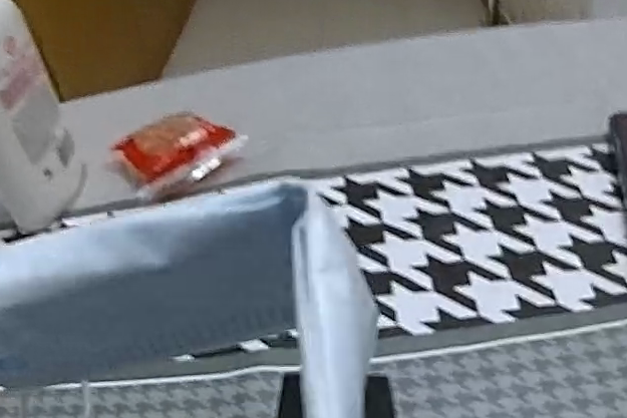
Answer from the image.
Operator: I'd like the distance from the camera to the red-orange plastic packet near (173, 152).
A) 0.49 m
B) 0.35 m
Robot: B
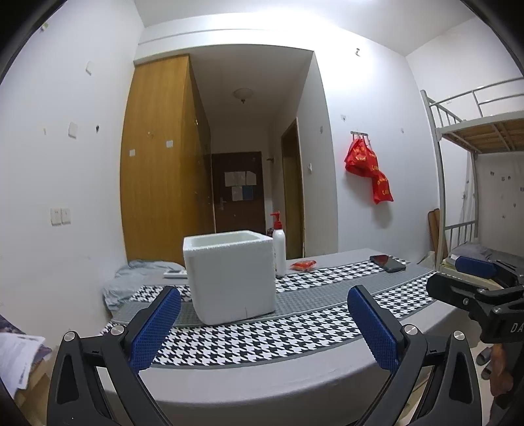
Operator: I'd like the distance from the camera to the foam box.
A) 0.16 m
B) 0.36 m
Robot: B
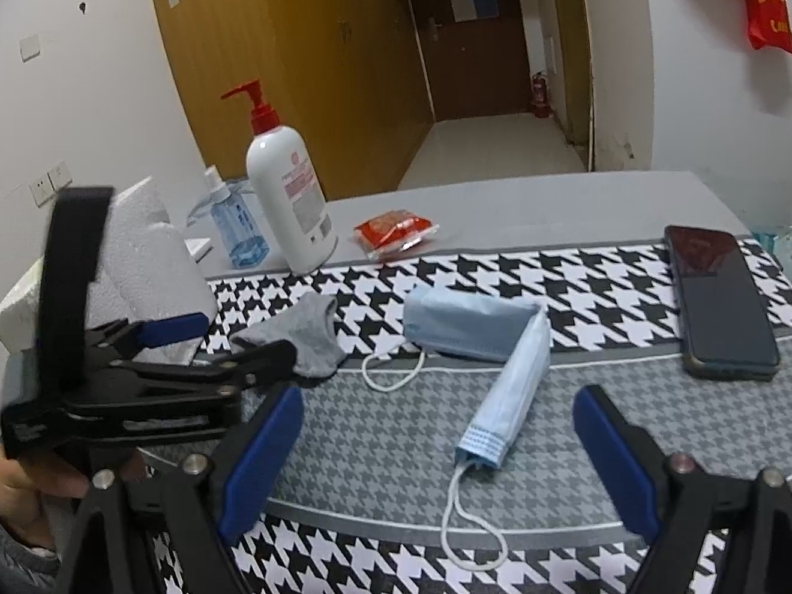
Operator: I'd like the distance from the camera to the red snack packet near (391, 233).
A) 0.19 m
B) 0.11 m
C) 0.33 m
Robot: C
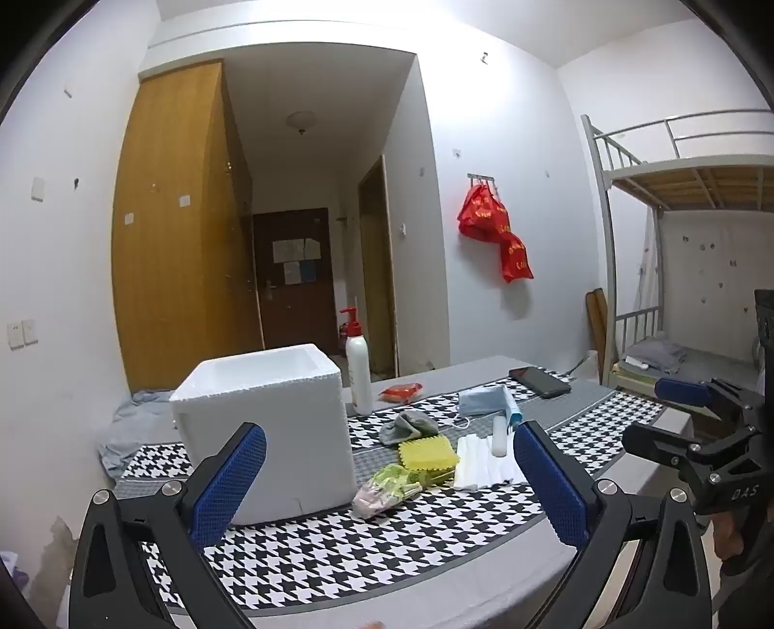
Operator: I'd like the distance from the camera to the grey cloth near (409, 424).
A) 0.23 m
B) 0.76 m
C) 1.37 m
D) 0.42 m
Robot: D
